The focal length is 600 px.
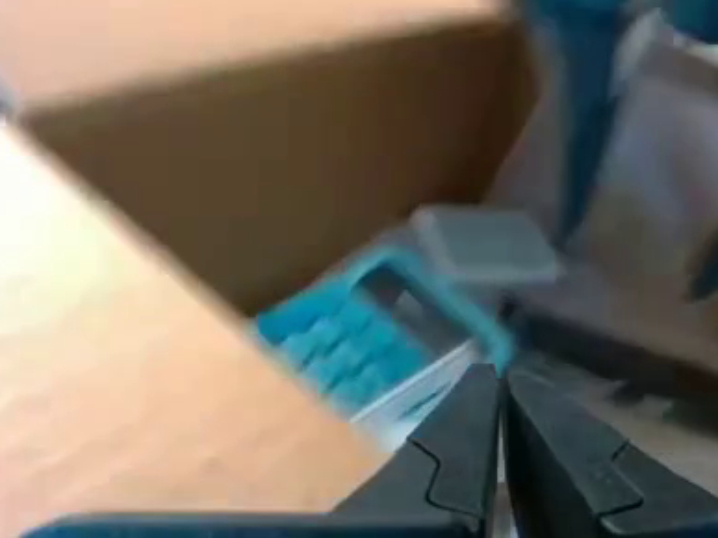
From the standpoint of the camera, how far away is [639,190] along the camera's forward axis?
1.229 feet

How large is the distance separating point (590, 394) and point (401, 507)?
31.2cm

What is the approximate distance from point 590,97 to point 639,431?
0.243m

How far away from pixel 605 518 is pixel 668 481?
0.011m

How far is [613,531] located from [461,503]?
15 millimetres

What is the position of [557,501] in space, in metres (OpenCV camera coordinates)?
(0.023, 0.028, 0.068)

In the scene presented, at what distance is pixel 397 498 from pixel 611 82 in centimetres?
12.9

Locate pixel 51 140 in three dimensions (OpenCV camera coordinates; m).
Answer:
(-0.101, -0.043, 0.216)

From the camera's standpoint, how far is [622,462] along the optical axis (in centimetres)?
6.4

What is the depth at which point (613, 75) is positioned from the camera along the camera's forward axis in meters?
0.147

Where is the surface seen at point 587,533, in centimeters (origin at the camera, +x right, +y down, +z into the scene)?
(2.3, 2.7, 5.8)

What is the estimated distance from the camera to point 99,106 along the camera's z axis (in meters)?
0.221

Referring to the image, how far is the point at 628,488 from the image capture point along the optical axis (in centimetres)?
5.8

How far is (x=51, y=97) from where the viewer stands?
0.213 m

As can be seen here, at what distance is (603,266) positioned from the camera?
39.3 cm

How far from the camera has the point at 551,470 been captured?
0.228 ft

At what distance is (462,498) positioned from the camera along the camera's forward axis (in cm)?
5.9
